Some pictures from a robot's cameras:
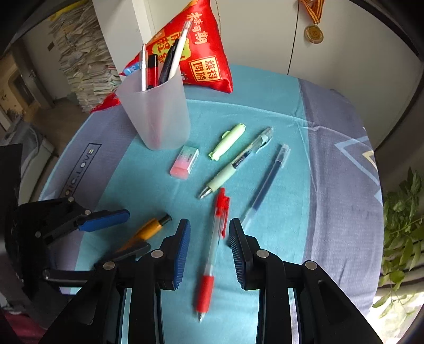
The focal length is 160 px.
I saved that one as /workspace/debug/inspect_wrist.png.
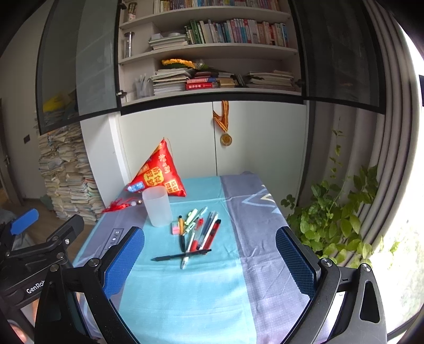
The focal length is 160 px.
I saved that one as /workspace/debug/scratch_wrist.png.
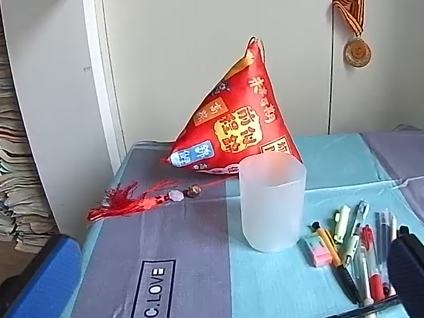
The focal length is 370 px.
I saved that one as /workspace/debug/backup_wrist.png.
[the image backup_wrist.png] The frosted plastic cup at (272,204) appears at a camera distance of 0.380 metres.
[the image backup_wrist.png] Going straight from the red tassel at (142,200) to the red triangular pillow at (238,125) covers 0.170 metres.
